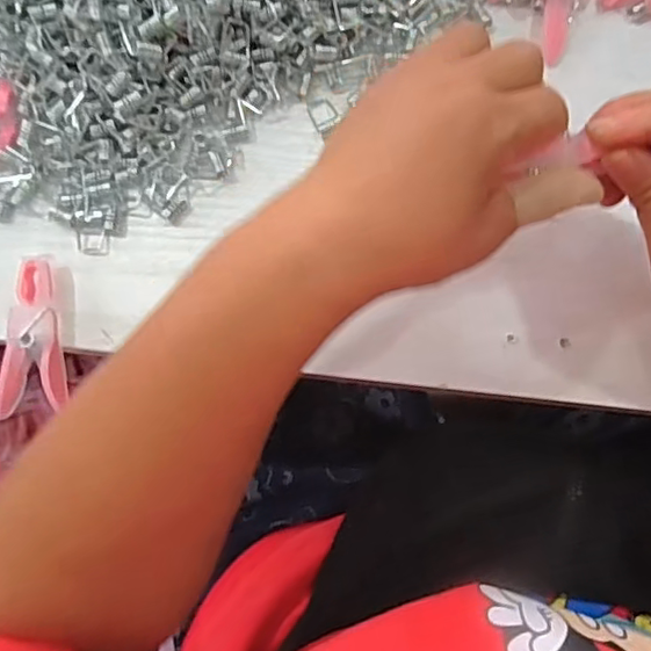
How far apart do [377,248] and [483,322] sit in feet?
0.387

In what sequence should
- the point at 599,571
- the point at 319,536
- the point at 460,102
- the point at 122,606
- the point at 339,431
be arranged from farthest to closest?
the point at 339,431 → the point at 319,536 → the point at 599,571 → the point at 122,606 → the point at 460,102

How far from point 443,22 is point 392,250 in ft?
0.639

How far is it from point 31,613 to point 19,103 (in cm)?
24.9

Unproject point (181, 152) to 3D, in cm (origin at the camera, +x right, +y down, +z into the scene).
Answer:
(-7.4, -9.3, 37.0)

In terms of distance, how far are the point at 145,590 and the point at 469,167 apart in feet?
0.652

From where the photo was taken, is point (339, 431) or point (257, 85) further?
point (339, 431)

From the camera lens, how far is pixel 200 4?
349 millimetres

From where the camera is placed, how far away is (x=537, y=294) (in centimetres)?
33.2

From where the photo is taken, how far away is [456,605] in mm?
264

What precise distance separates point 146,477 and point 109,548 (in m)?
0.029

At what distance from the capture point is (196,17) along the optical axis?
0.352m

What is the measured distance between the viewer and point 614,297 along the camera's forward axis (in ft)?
1.068

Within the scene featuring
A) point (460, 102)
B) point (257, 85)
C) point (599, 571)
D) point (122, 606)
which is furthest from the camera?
point (257, 85)

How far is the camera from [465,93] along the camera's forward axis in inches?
9.19

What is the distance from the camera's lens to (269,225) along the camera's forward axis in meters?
0.245

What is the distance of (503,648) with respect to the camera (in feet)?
0.810

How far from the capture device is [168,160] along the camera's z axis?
1.212ft

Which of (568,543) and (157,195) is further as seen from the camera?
(157,195)

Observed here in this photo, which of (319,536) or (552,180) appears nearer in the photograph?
(552,180)

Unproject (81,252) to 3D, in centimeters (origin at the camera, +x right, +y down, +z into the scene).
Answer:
(-12.4, -4.0, 37.4)

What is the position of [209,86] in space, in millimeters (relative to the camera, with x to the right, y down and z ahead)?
(-60, -128, 365)

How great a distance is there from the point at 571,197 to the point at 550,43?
14.4cm
